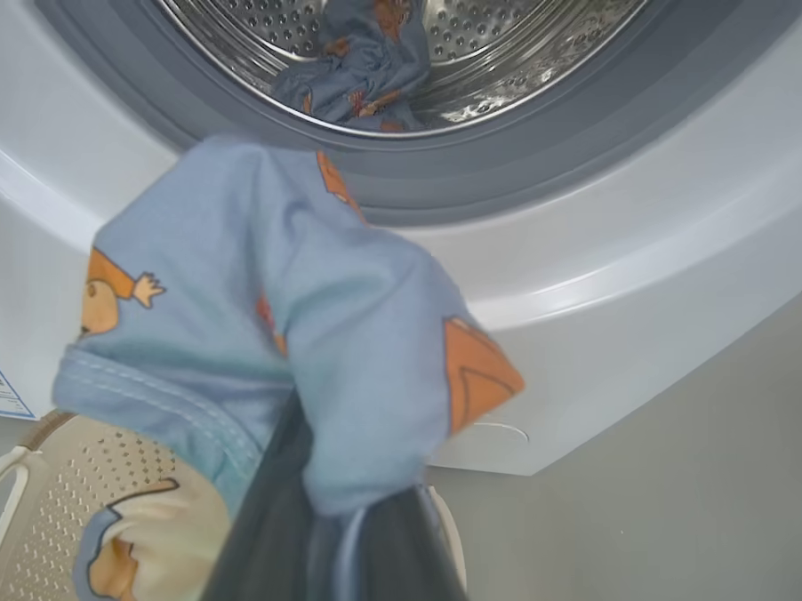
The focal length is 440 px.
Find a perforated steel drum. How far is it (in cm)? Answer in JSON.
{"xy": [509, 45], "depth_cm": 45.7}
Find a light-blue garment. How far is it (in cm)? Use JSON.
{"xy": [371, 65], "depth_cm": 40.5}
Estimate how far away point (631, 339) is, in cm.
29.1
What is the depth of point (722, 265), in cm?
23.8
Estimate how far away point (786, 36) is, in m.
0.167
